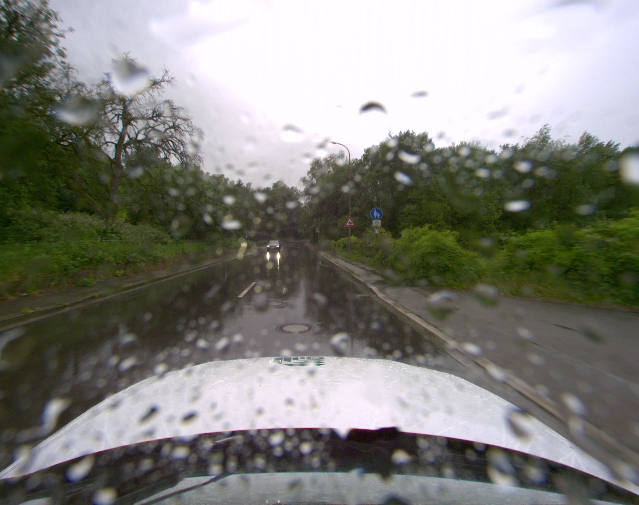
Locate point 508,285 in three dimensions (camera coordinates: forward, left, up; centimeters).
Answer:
(860, -486, -82)

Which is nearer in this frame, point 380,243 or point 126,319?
point 126,319

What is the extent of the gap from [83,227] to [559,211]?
137 ft

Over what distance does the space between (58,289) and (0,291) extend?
5.82 ft

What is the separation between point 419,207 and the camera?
32.8 meters

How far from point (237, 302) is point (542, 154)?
38.4 metres

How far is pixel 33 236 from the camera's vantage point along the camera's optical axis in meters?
9.78

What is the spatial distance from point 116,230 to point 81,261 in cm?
627

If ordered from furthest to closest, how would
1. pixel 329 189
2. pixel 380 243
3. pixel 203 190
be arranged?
pixel 329 189
pixel 203 190
pixel 380 243

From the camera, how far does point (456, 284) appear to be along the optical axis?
8971 millimetres

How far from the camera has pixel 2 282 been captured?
6.97 metres

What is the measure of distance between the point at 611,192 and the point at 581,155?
515 cm

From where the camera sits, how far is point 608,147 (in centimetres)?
4200

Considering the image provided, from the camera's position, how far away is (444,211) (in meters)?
29.9

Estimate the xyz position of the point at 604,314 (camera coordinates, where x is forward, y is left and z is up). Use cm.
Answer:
(638, -530, -113)

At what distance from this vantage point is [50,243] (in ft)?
31.4

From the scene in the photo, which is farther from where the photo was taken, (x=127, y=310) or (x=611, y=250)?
(x=127, y=310)

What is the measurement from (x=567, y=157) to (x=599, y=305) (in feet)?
120

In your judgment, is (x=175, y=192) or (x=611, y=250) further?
(x=175, y=192)

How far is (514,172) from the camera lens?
3600 cm

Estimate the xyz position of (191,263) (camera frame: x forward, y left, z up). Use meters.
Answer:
(19.04, 8.09, -0.67)

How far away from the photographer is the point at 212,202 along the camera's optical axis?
78.1 ft

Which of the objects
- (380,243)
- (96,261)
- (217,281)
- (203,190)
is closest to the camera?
(96,261)
